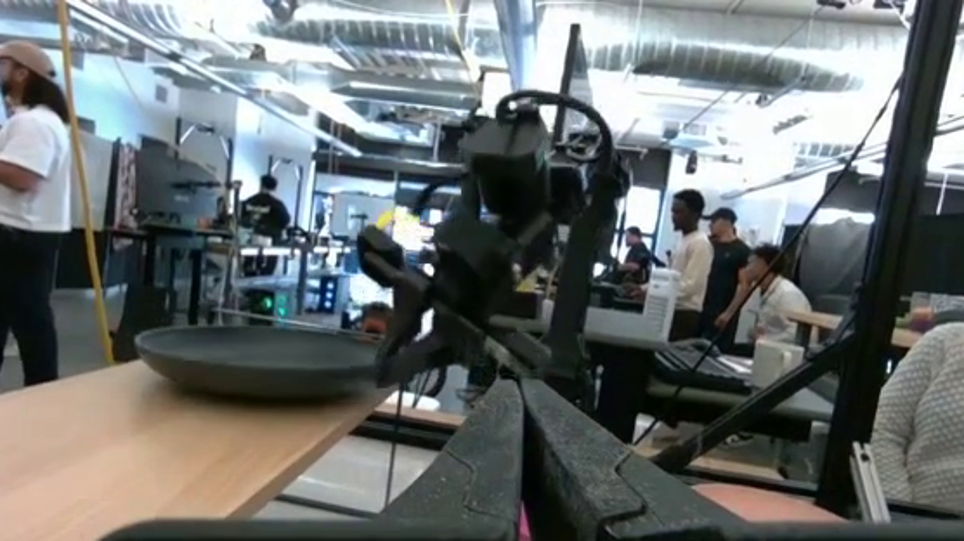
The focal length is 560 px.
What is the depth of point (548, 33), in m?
3.65
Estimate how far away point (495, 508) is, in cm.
6.1
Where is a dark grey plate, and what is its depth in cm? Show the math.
Pixel: (262, 375)
Endpoints: (140, 356), (374, 368)
Span in pixels = sqrt((374 - 140)^2 + (368 - 356)^2) = 234 px
True span ≈ 16.2 cm
Depth = focal length * true span / span in pixels = 560 * 16.2 / 234 = 38.8 cm
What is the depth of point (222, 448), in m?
0.31
